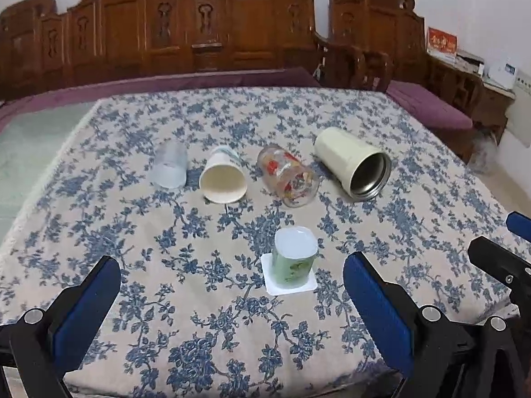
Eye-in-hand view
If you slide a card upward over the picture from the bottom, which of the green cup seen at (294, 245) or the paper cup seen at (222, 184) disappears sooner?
The green cup

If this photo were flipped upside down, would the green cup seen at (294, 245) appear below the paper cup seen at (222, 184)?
No

